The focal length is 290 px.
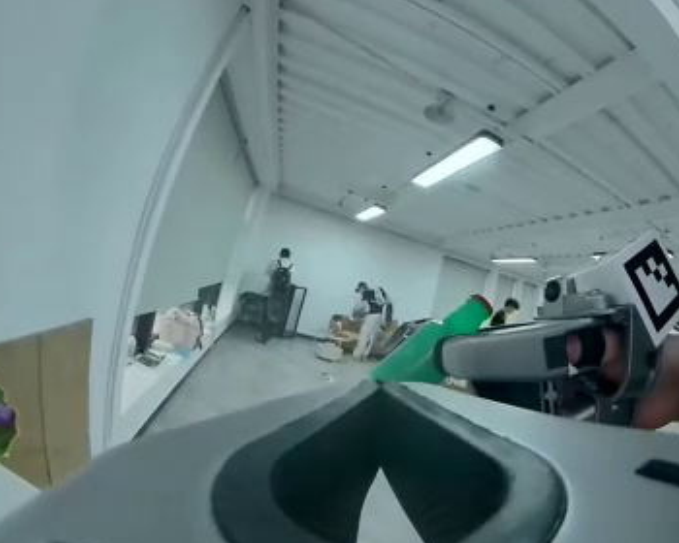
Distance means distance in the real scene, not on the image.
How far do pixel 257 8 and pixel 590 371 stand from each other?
2.03 metres

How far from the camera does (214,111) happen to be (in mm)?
2010

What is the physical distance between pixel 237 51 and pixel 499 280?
4.61 meters

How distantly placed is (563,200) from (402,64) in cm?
255.2

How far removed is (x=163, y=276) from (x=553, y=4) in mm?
3052

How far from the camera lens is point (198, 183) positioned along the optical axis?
2.27m

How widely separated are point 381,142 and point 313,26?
4.986ft

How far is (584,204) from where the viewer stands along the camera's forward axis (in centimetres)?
267.8

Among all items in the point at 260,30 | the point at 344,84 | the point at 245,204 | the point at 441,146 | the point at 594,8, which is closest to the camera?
the point at 594,8

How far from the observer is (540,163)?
2.27 metres

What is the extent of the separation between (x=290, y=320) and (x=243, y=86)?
3.41 metres

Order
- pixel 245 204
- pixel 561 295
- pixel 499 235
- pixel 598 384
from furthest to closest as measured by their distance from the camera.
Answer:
pixel 245 204 → pixel 499 235 → pixel 561 295 → pixel 598 384

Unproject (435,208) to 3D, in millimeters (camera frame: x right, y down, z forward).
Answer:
(1488, -973, 4301)

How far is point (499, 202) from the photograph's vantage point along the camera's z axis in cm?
343.2

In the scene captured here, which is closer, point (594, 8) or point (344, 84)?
point (594, 8)

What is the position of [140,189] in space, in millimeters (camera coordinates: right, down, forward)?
(-882, -338, 1147)

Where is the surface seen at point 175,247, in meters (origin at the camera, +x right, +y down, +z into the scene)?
(-1.308, -0.169, 2.213)

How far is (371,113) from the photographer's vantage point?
2.41m

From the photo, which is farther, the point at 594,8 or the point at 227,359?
the point at 227,359

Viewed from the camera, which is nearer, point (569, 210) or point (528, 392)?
point (528, 392)

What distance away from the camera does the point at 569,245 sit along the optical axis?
3.55 meters

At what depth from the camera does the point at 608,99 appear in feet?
3.46

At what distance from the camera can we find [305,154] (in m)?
3.75
